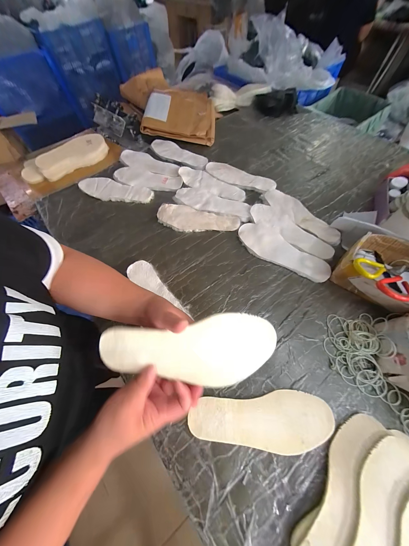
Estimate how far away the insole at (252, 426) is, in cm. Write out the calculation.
Opposite edges: (187, 422), (335, 422)
Physical size ≈ 26.7 cm
Apparent size = 335 - 187 = 148 px
Focal length ≈ 180 px
Depth = focal length · physical size / apparent size = 180 · 26.7 / 148 = 32.5 cm
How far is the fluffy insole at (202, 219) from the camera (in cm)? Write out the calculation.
Opposite edges: (157, 213), (237, 229)
Physical size ≈ 25.5 cm
Apparent size = √((237 - 157)² + (229 - 213)²) = 82 px
Depth = focal length · physical size / apparent size = 180 · 25.5 / 82 = 56.0 cm
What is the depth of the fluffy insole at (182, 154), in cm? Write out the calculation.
Opposite edges: (150, 145), (207, 163)
Physical size ≈ 23.6 cm
Apparent size = √((207 - 150)² + (163 - 145)²) = 60 px
Depth = focal length · physical size / apparent size = 180 · 23.6 / 60 = 70.8 cm
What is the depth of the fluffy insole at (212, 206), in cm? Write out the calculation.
Opposite edges: (175, 194), (250, 215)
Physical size ≈ 25.6 cm
Apparent size = √((250 - 175)² + (215 - 194)²) = 78 px
Depth = focal length · physical size / apparent size = 180 · 25.6 / 78 = 59.1 cm
